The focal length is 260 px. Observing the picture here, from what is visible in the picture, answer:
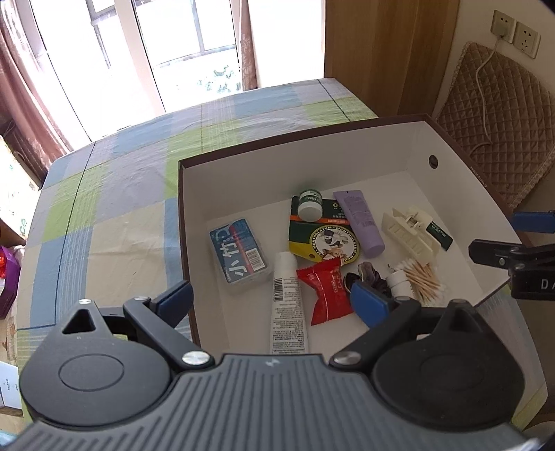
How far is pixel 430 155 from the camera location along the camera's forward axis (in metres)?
0.32

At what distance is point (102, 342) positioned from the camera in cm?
5.8

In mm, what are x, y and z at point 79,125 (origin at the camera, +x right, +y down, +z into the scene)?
(-1335, -664, 1327)

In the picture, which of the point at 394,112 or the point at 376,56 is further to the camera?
the point at 394,112

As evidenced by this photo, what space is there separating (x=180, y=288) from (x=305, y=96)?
542 millimetres

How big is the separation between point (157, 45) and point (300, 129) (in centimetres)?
280.4

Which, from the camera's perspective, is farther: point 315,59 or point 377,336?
point 315,59

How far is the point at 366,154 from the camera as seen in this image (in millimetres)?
338

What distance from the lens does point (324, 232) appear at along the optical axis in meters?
0.33

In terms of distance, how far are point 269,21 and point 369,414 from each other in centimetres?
112.3

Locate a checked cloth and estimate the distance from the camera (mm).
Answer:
[114, 194], 413 mm

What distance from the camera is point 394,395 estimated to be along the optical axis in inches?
1.71

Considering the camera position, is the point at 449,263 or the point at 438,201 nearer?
the point at 449,263

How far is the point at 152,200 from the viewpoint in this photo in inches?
15.68

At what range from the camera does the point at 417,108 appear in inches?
30.35

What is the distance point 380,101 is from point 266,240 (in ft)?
2.15

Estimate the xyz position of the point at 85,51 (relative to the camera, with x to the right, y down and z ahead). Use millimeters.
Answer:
(-1602, -1453, 1398)

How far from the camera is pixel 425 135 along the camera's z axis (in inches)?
12.41
